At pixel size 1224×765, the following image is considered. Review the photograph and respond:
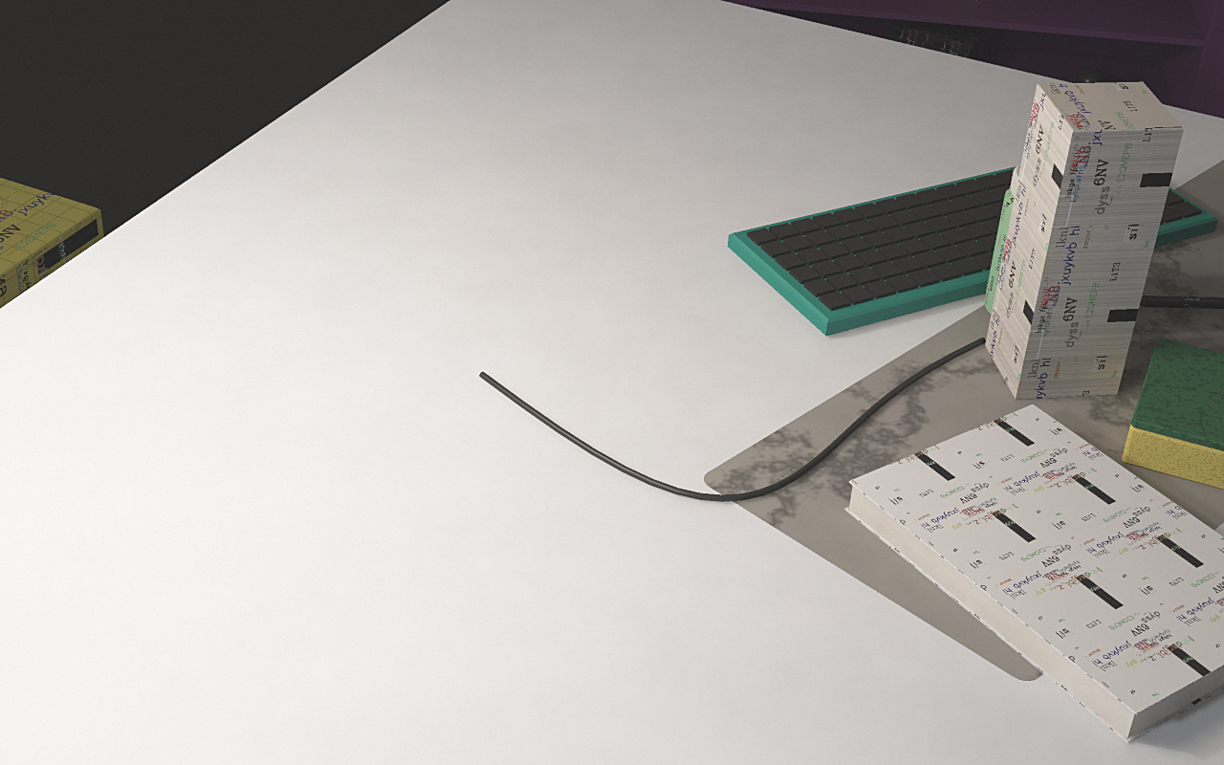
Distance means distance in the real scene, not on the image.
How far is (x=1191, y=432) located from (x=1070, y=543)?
13.5cm

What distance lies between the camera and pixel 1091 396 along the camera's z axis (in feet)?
4.030

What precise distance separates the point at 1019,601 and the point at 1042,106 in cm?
32.3

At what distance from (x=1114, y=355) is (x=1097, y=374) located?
0.056 feet

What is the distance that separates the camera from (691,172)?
57.37 inches

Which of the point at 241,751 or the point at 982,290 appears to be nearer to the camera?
the point at 241,751

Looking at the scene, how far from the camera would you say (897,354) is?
125.9 centimetres

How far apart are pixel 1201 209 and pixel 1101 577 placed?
18.93 inches

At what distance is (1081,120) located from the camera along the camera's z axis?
1.120 meters

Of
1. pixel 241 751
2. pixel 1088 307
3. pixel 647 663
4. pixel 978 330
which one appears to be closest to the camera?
pixel 241 751

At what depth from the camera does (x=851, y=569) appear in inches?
42.15

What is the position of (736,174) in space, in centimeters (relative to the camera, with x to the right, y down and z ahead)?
(9.8, -16.4, 145.8)

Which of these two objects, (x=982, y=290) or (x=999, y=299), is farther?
(x=982, y=290)

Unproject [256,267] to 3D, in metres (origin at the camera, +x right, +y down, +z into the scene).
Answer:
(-0.251, -0.081, 1.309)

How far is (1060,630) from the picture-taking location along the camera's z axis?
100.4 centimetres

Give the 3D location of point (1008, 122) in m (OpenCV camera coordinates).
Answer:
(0.333, -0.218, 1.557)

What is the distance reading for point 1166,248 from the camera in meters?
1.396

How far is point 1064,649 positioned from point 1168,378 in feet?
0.889

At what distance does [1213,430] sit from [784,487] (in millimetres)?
268

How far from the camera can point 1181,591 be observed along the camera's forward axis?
1.036 metres

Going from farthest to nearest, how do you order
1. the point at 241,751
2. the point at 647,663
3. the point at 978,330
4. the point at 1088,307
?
the point at 978,330 → the point at 1088,307 → the point at 647,663 → the point at 241,751

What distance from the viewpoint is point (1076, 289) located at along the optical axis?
117.5 centimetres
